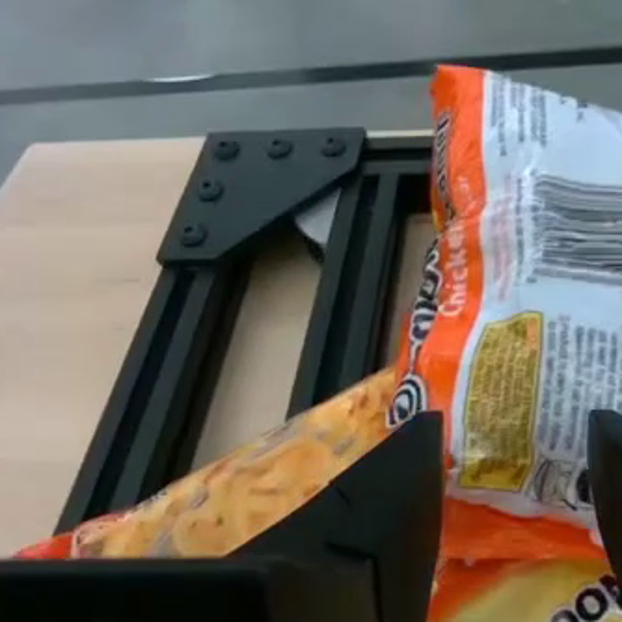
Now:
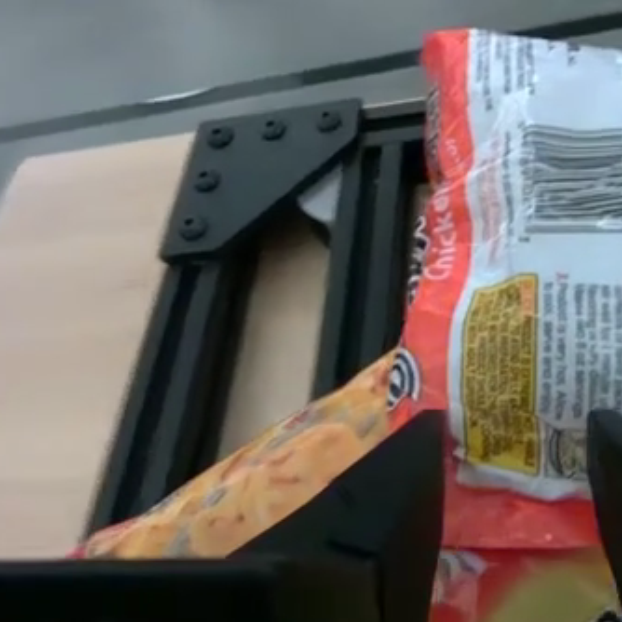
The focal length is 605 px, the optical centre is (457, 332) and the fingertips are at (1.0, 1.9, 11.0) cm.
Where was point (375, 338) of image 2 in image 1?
[356, 356]
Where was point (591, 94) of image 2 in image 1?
[597, 150]
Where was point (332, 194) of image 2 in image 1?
[328, 216]
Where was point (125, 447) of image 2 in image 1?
[106, 445]
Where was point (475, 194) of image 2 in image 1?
[488, 235]
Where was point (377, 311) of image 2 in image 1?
[360, 331]
